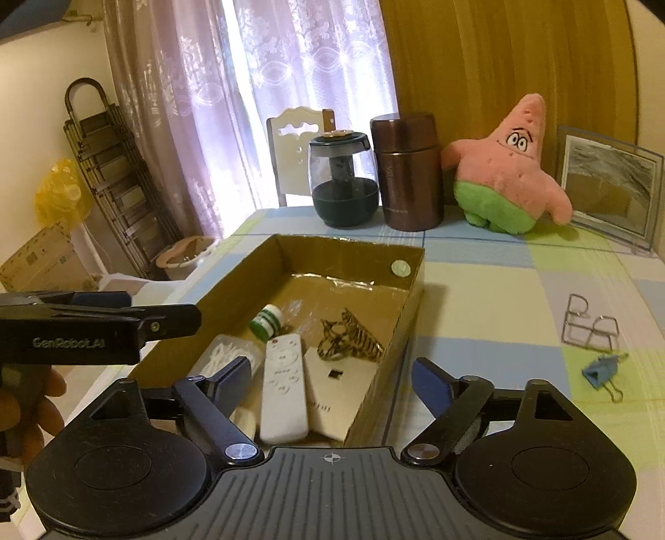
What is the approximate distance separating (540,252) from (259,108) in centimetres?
143.5

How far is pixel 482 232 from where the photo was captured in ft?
1.533

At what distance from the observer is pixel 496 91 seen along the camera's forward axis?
405 millimetres

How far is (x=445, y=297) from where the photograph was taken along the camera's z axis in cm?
36.4

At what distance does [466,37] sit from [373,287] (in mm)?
460

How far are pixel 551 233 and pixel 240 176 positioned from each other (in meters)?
1.558

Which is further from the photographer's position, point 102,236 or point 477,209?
point 102,236

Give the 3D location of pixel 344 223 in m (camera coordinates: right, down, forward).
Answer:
(0.024, -0.114, 0.553)

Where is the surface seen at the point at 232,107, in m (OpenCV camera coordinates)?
(-0.511, -0.927, 1.357)

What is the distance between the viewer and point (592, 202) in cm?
38.7

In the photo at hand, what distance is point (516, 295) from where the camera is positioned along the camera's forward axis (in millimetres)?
338

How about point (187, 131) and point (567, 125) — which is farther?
point (187, 131)

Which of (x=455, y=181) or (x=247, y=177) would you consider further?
(x=247, y=177)

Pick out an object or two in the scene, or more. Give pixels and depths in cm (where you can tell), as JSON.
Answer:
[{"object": "cardboard box", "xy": [410, 308]}, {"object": "tablecloth", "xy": [499, 299], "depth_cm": 34.0}, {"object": "remote", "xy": [285, 386], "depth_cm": 26.5}]

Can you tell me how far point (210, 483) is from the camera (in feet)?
0.157

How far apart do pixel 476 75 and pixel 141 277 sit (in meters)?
2.065

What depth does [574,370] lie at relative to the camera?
0.233 metres

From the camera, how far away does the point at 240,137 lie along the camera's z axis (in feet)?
4.753
